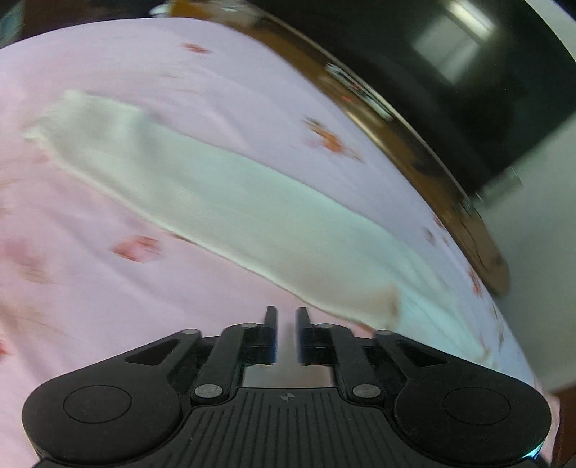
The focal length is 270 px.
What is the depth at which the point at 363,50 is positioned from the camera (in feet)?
2.245

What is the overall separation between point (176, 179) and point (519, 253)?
1387 millimetres

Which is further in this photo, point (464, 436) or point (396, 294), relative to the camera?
point (396, 294)

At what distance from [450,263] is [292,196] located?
31.8cm

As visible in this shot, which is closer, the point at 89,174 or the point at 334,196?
the point at 89,174

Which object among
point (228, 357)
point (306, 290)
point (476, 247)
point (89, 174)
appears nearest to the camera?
point (228, 357)

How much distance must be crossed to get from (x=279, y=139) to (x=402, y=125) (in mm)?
696

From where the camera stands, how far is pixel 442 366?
6.4 centimetres

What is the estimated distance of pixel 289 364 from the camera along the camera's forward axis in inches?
6.70

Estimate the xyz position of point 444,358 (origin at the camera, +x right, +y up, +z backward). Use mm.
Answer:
(49, -35, -70)

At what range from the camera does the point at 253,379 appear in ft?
0.497

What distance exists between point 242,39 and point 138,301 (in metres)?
0.512

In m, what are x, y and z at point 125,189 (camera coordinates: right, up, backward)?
(-0.117, 0.042, -0.163)

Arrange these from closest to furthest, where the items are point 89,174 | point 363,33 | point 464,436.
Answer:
point 464,436 → point 89,174 → point 363,33

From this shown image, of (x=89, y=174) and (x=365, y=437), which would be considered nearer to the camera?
(x=365, y=437)

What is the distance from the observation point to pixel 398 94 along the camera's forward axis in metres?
0.720

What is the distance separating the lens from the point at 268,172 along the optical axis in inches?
10.00

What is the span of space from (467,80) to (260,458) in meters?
0.940

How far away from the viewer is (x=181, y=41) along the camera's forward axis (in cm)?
29.2

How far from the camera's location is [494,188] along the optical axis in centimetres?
79.4

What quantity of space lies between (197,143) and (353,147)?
9.94 inches

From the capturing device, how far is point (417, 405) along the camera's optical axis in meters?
0.050

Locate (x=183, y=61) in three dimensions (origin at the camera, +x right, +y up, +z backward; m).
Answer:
(-0.139, 0.243, -0.269)
